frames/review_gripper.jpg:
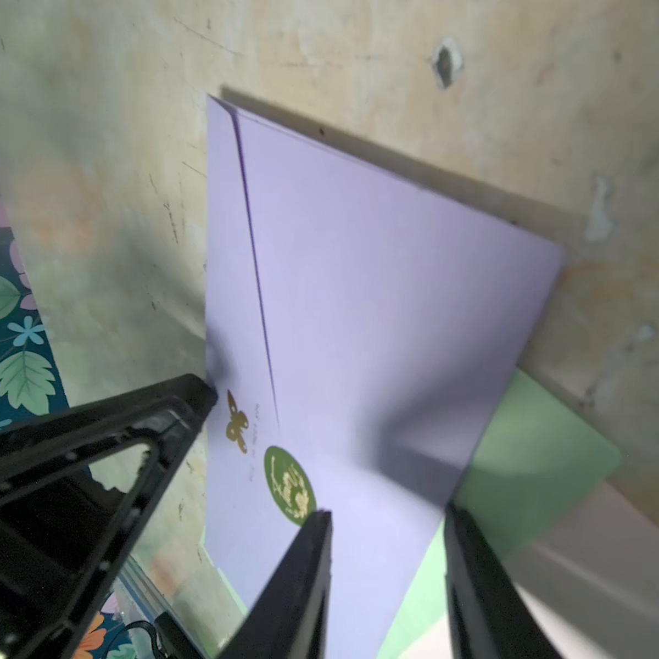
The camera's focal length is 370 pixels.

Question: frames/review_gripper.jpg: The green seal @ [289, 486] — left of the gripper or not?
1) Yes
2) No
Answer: 1) Yes

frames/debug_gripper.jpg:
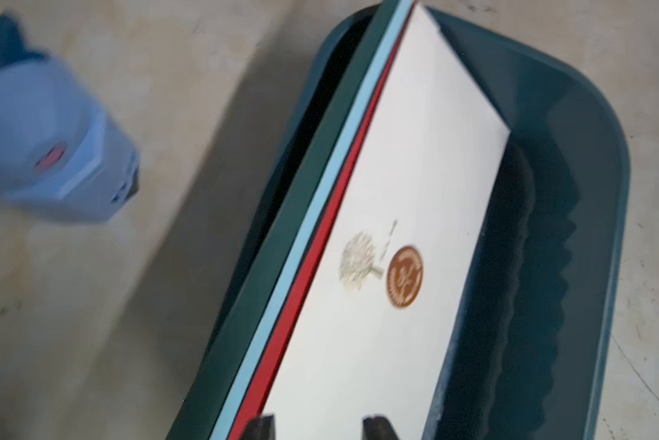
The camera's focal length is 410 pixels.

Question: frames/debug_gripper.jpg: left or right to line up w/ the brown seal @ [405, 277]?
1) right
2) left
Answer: 1) right

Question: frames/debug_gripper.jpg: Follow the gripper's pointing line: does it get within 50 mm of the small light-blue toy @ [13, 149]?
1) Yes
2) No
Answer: 2) No

